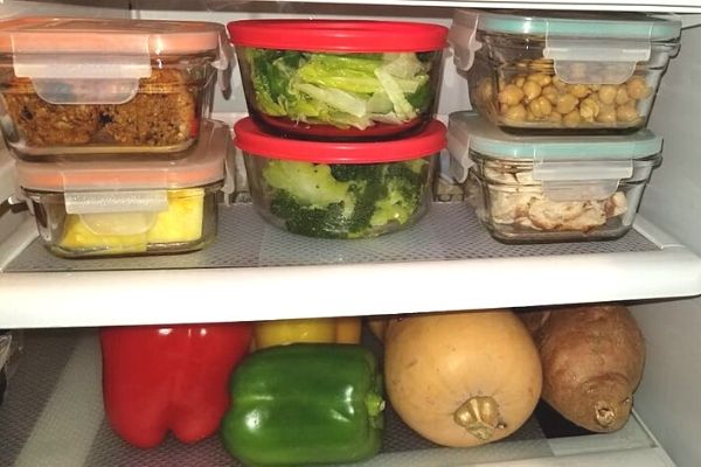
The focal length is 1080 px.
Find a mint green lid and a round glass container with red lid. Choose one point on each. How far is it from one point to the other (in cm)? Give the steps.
Mint green lid: pixel (575, 23), depth ≈ 73.5 cm
Round glass container with red lid: pixel (340, 76), depth ≈ 72.0 cm
Offset in the image plane ≈ 16.4 cm
Depth offset = 73.5 − 72.0 = 1.5 cm
Total distance = √(offset in the image plane² + depth offset²) = √(16.4² + 1.5²) = 16.5 cm
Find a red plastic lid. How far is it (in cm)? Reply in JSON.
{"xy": [337, 34], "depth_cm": 70.4}
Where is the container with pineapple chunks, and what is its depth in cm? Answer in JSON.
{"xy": [130, 200], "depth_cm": 72.7}
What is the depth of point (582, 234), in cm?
79.0
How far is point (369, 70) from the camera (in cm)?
72.3
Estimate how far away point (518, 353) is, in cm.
80.9
